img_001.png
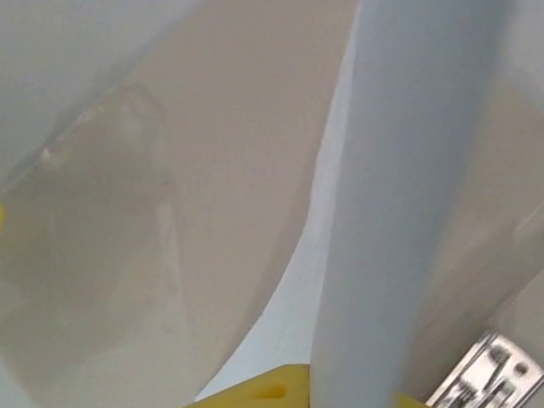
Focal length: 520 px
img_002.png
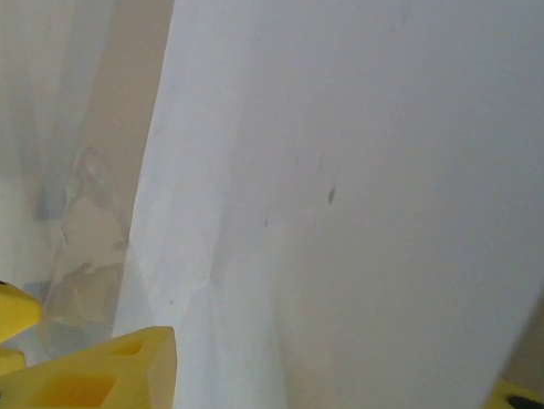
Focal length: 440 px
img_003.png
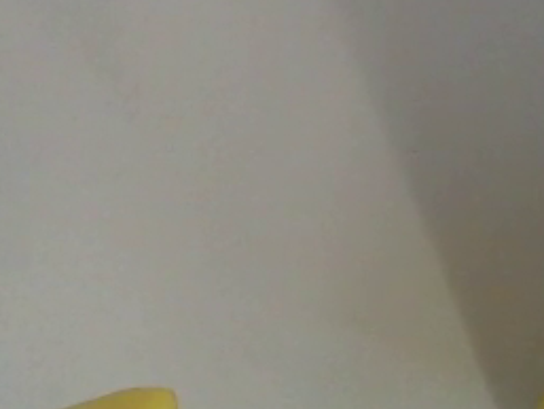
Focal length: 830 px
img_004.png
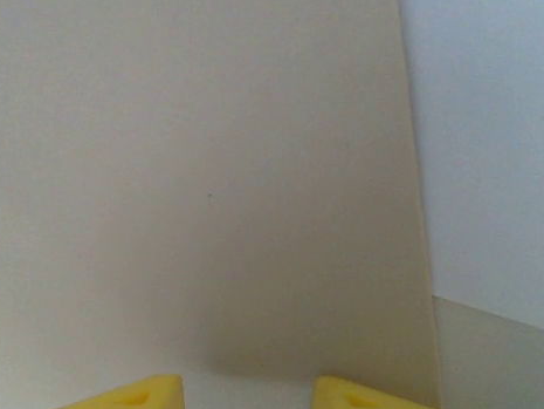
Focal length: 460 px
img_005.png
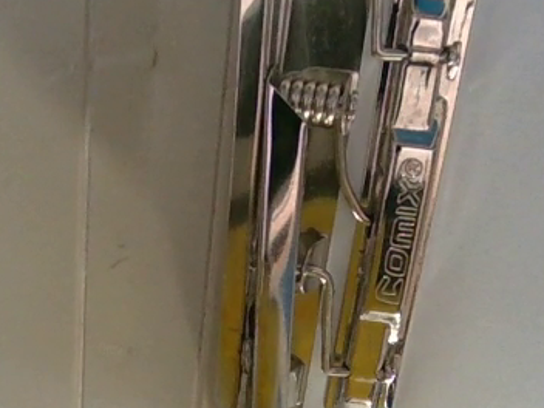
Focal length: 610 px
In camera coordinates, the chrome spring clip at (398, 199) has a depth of nine centimetres.
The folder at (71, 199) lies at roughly nine centimetres from the camera.
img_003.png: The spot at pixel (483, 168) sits nine centimetres from the camera.
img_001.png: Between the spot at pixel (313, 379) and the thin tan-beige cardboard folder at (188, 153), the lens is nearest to the spot at pixel (313, 379).
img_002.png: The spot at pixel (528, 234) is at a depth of eleven centimetres.
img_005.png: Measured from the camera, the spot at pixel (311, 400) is ten centimetres away.
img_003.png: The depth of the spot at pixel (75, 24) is twelve centimetres.
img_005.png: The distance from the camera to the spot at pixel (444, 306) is ten centimetres.
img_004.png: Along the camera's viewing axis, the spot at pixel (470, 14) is seven centimetres out.
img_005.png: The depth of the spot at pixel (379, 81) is nine centimetres.
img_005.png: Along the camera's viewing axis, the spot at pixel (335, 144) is nine centimetres out.
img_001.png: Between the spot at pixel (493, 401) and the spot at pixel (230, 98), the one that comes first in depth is the spot at pixel (493, 401).
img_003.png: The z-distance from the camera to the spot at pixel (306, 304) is eleven centimetres.
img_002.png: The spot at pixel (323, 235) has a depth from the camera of fifteen centimetres.
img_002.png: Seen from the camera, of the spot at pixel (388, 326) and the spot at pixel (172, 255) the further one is the spot at pixel (172, 255).
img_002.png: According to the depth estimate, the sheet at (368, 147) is fourteen centimetres from the camera.
